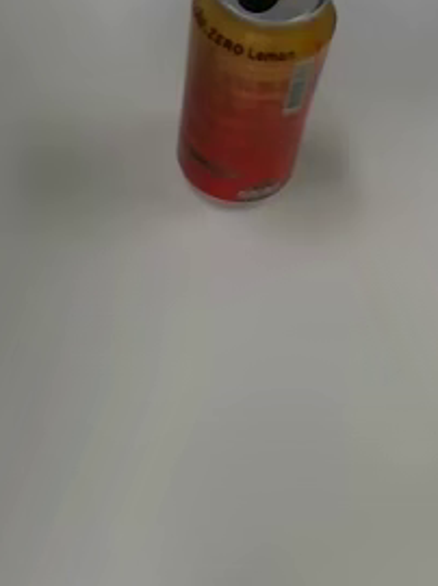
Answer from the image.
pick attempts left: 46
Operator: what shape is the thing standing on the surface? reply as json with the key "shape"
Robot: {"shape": "cylinder"}
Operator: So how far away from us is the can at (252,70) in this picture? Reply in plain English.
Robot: In camera coordinates, the can at (252,70) has a depth of 38.9cm.
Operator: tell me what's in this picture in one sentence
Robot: an opened red and gold drink can with "zero lemon" written on it stands near the top of the view on a pale, otherwise empty surface.
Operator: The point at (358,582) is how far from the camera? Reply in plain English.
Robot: The camera sees the point at (358,582) at a depth of 37.5cm.
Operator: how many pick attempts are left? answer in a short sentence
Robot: there are 46 pick attempts left.
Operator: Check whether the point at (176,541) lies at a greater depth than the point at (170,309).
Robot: No.
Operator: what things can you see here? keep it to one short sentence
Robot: there's a drink can on a plain white surface.
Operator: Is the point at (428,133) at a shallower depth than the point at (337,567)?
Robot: No.
